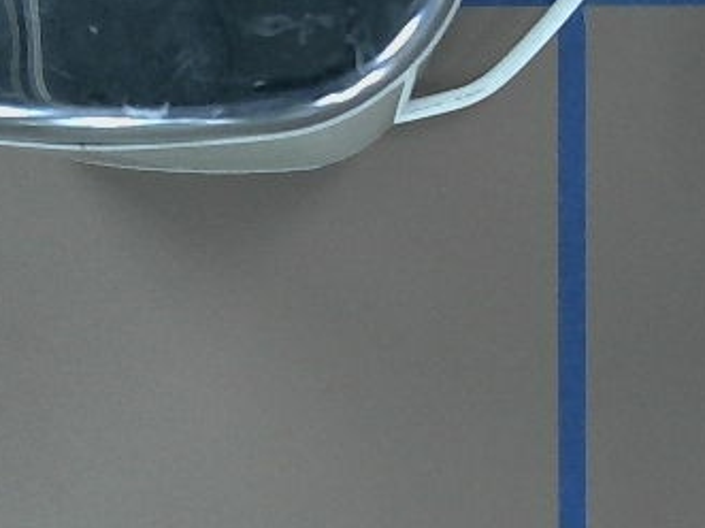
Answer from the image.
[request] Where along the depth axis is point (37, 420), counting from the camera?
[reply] 36.9 cm
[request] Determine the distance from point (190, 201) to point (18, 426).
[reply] 10.5 cm
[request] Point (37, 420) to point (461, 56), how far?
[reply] 20.6 cm
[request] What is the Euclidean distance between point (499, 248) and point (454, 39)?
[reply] 7.8 cm
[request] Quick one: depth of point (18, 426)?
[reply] 36.9 cm
